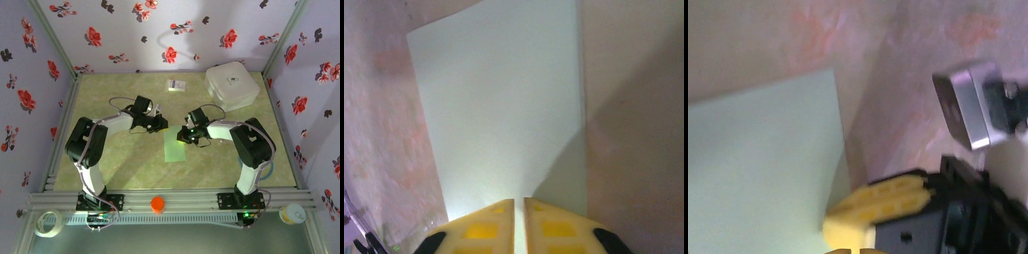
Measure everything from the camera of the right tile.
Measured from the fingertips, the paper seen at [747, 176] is 65mm away.
